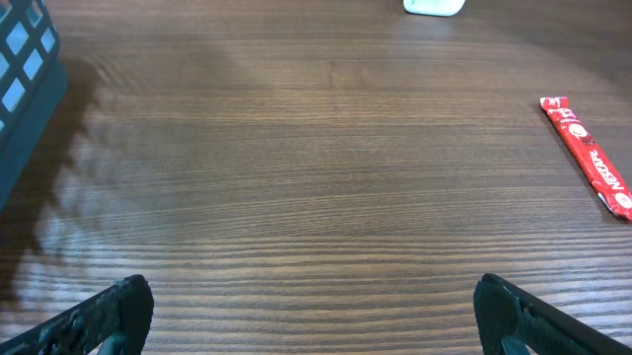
(1) What's the straight-line gap from fingertip to the slim red stick sachet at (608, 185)? Answer in cm. Roughly is fine.
Solution: 34
